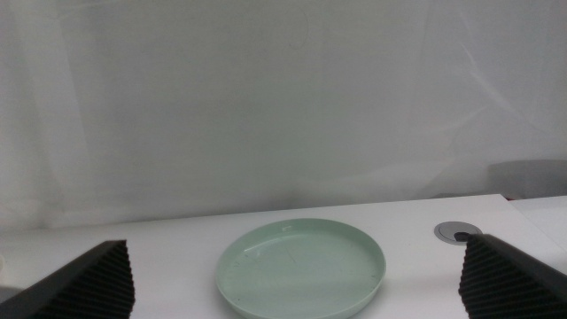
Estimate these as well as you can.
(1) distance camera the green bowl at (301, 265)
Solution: 45.9 cm.
